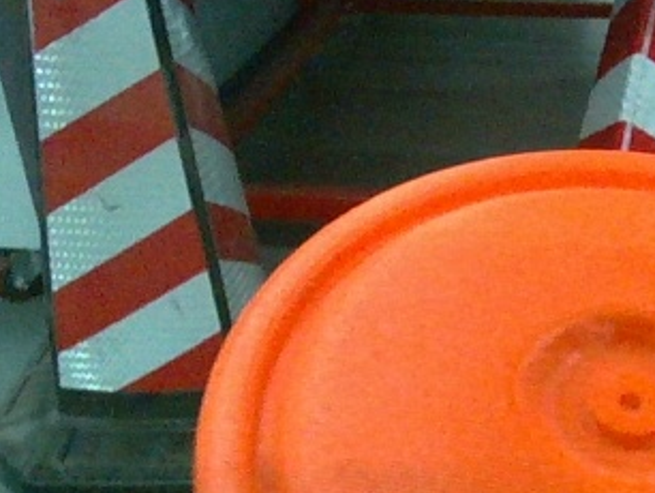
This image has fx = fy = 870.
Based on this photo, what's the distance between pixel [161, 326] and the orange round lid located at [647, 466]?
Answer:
approx 33.9 inches
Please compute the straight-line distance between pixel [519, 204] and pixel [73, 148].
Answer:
Just about 32.1 inches.
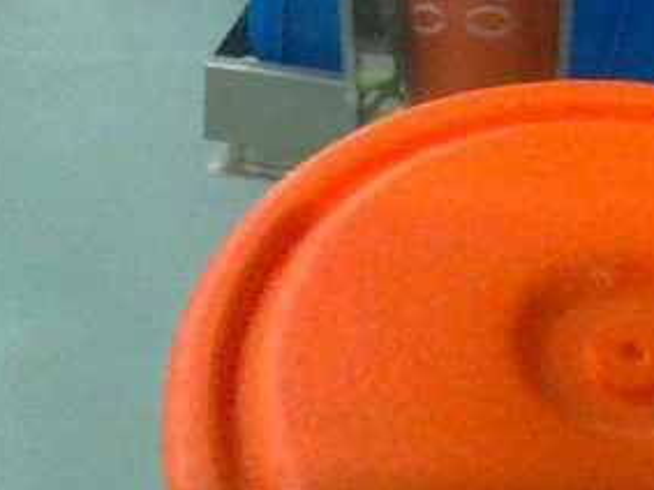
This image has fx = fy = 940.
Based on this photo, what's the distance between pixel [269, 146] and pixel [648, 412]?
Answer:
approx 31.3 inches
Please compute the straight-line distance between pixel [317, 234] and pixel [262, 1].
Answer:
Just about 31.7 inches.
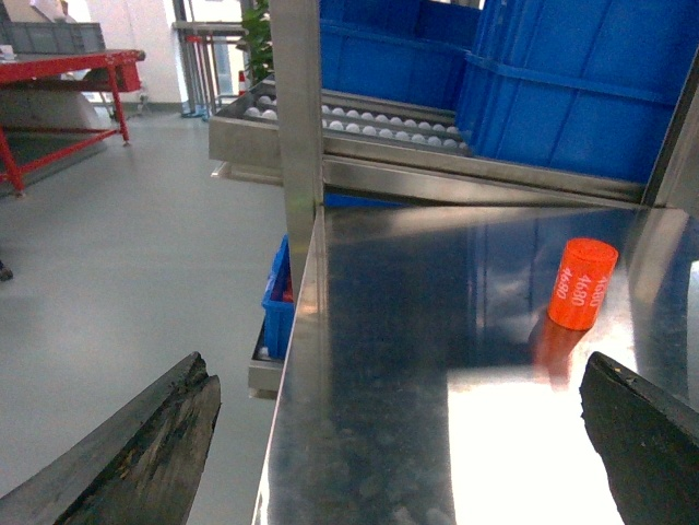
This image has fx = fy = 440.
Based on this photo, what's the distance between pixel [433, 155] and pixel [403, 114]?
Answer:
approx 17.3 inches
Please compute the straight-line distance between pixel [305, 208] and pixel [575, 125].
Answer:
Just about 19.7 inches.
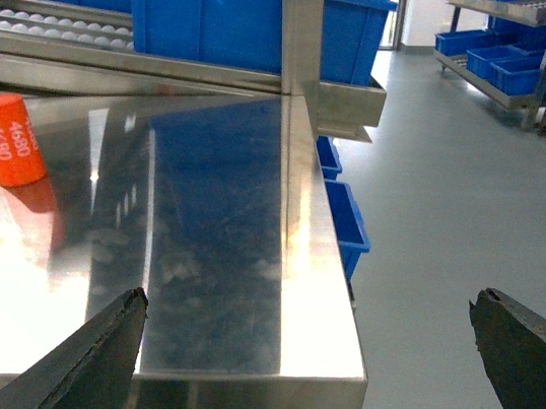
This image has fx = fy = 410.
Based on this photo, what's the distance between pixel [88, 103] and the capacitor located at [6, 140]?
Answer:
approx 12.3 inches
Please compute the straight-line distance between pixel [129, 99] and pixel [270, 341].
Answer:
Just about 22.4 inches.
